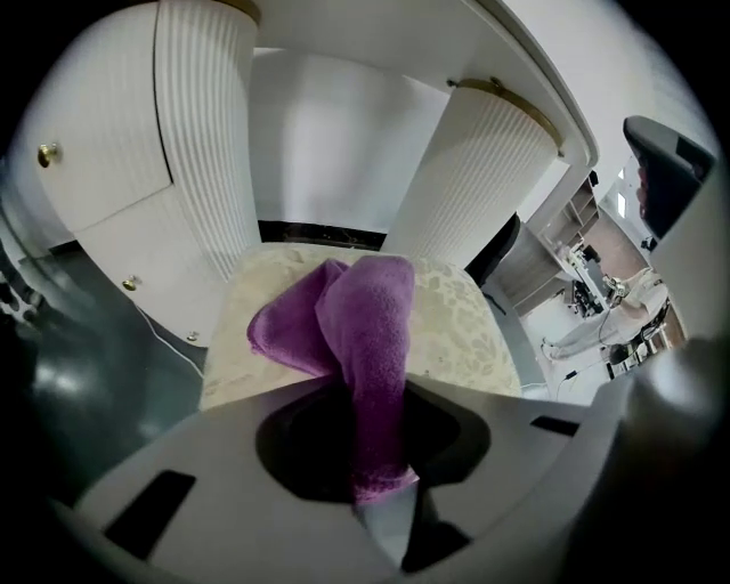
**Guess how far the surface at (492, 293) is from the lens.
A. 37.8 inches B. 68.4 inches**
A

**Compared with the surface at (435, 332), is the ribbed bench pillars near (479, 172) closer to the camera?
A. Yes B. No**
B

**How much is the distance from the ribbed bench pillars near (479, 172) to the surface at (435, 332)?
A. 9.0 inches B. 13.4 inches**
B

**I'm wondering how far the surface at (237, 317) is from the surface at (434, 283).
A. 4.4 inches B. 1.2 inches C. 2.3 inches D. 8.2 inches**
D

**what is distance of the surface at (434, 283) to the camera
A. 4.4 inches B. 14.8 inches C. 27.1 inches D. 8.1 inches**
D

